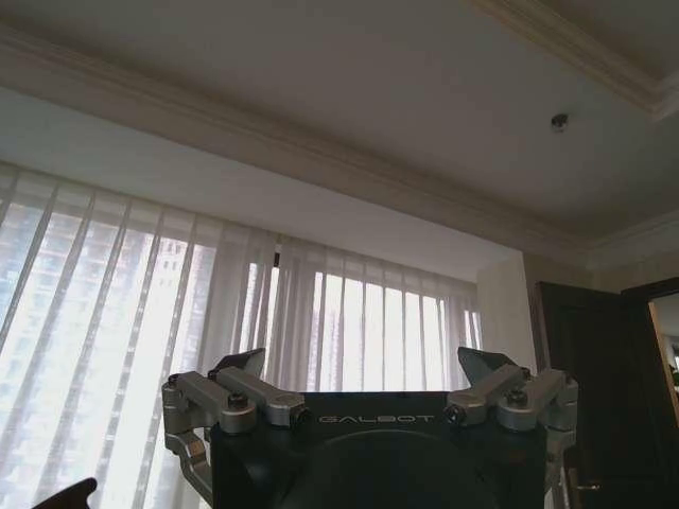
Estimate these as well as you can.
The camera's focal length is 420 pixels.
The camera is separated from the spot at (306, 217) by 2417 mm.
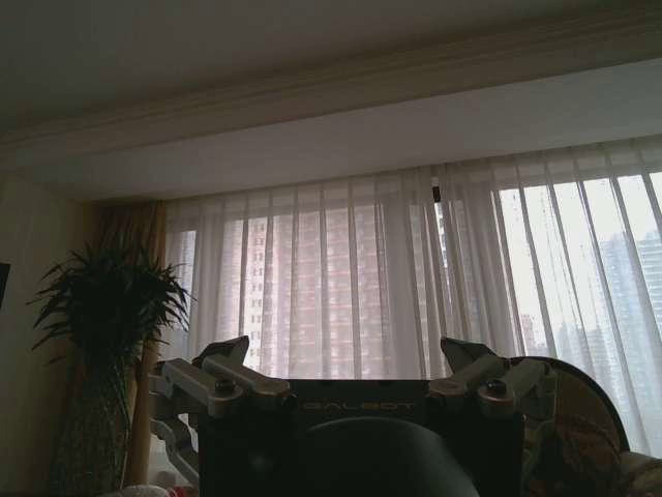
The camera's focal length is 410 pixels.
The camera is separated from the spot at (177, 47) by 1835 mm.
